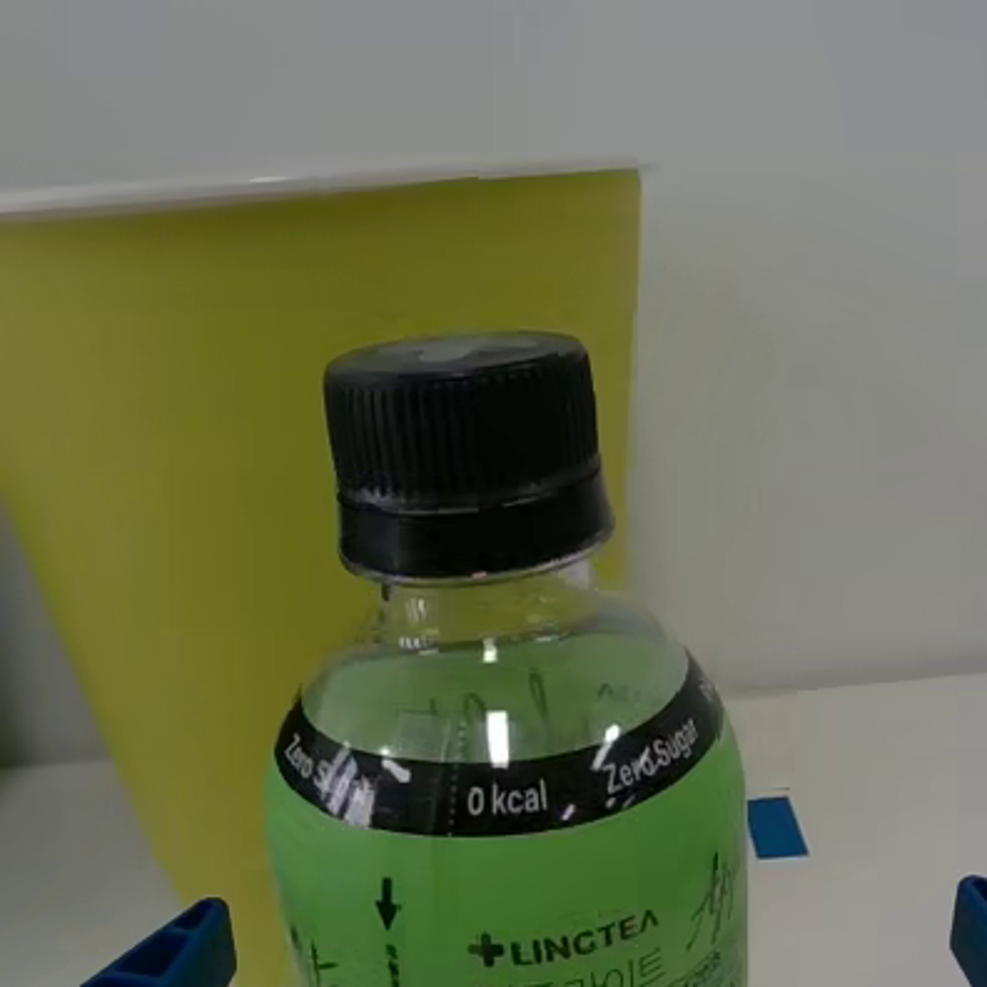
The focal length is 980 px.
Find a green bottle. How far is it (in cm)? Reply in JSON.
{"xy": [509, 866], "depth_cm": 10.2}
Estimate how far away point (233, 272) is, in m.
0.196
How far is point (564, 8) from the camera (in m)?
0.345
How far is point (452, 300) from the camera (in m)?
0.213
